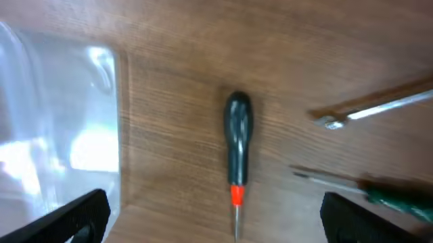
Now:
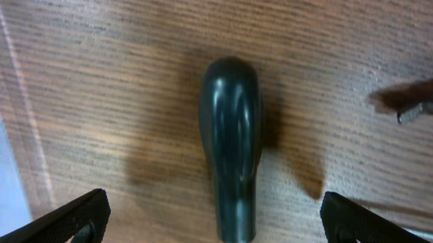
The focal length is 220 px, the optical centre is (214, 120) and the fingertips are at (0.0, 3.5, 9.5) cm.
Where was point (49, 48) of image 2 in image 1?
[149, 81]
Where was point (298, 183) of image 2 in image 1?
[271, 156]
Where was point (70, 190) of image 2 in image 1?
[143, 157]
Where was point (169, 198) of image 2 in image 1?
[200, 163]
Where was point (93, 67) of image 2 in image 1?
[170, 91]
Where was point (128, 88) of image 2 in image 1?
[186, 101]
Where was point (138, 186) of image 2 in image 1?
[183, 155]
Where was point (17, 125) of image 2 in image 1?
[122, 118]
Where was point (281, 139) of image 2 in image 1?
[261, 131]
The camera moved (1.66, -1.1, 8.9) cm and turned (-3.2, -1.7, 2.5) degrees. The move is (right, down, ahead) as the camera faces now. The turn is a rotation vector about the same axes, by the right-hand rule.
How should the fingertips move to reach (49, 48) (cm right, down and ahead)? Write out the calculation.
Match in image 1: (149, 81)
Lens distortion: small
With the camera's turn undone = (149, 81) rotated by (3.2, 1.7, -2.5) degrees = (153, 71)
Parallax in x = 153 − 49 = 104 px
Pixels from centre = 153 − 214 = -61 px
Depth = (focal length × move right − pixels from centre × move ahead) ÷ parallax = (220 × 1.66 − (-61) × 8.9) ÷ 104 = (365.2 − (-542.9)) ÷ 104 = 908.1 ÷ 104 = 8.7 cm
Right of the camera = (x − centre x) × depth ÷ focal length = (49 − 214) × 8.7 ÷ 220 = -6.5 cm
Down from the camera = (y − centre y) × depth ÷ focal length = (48 − 120) × 8.7 ÷ 220 = -2.8 cm
Offset = (right, down, depth) − fingertips = (-6.5, -2.8, 8.7) − (0.0, 3.5, 9.5) = (-6.5, -6.3, -0.8) cm
Between the fingers? no
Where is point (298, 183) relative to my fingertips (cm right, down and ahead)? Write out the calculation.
Match in image 1: (271, 156)
Lens distortion: small
With the camera's turn undone = (271, 156) rotated by (3.2, 1.7, -2.5) degrees = (279, 141)
Parallax in y = 141 − 183 = -42 px
Pixels from centre = 141 − 120 = 21 px
Depth = (focal length × move down − pixels from centre × move ahead) ÷ parallax = (220 × (-1.1) − 21 × 8.9) ÷ (-42) = (-242 − 186.9) ÷ (-42) = -428.9 ÷ (-42) = 10.2 cm
Right of the camera = (x − centre x) × depth ÷ focal length = (298 − 214) × 10.2 ÷ 220 = 3.9 cm
Down from the camera = (y − centre y) × depth ÷ focal length = (183 − 120) × 10.2 ÷ 220 = 2.9 cm
Offset = (right, down, depth) − fingertips = (3.9, 2.9, 10.2) − (0.0, 3.5, 9.5) = (3.9, -0.6, 0.7) cm
Between the fingers? maybe
